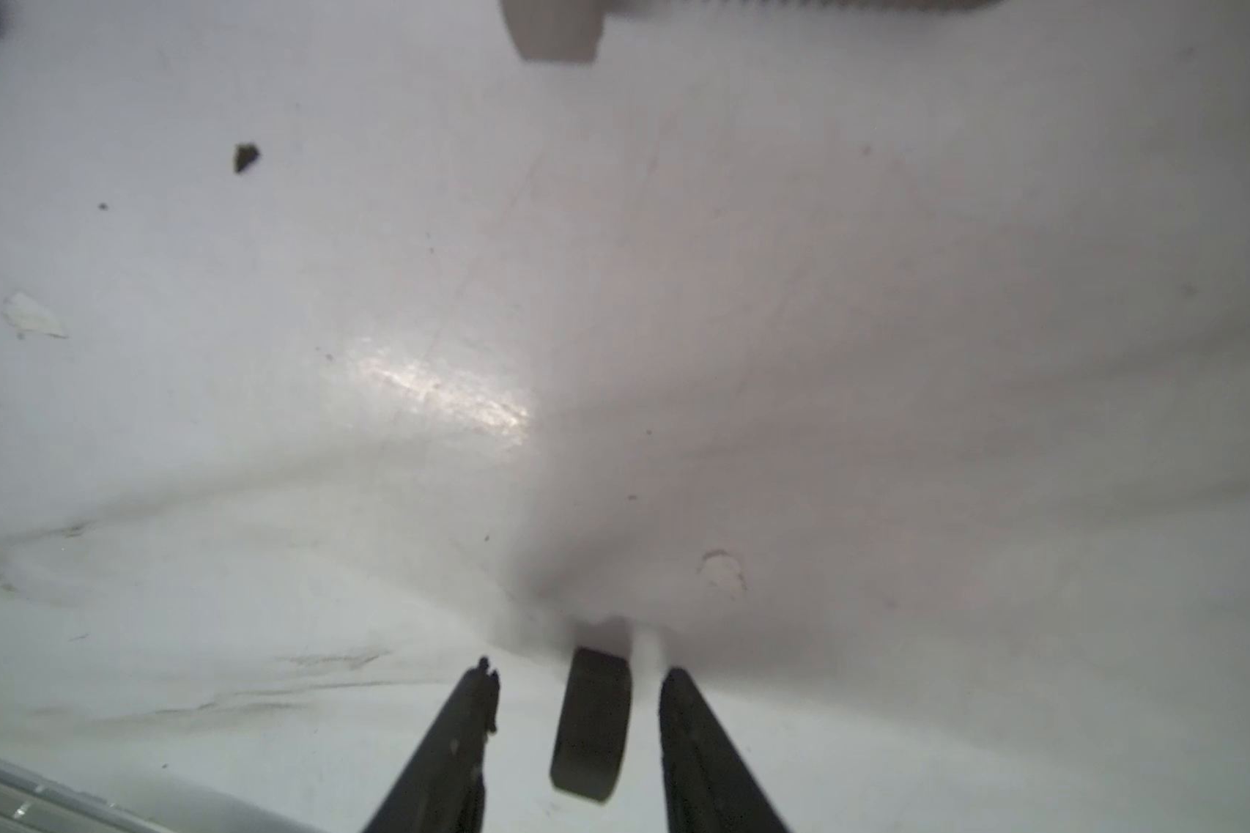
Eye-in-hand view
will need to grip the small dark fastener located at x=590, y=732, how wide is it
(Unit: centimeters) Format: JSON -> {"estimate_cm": 1.3}
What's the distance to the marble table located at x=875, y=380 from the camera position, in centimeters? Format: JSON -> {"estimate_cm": 7.1}
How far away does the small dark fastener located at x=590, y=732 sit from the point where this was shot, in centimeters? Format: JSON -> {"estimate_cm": 8.9}
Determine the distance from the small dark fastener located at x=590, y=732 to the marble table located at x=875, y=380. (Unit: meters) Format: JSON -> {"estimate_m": 0.073}
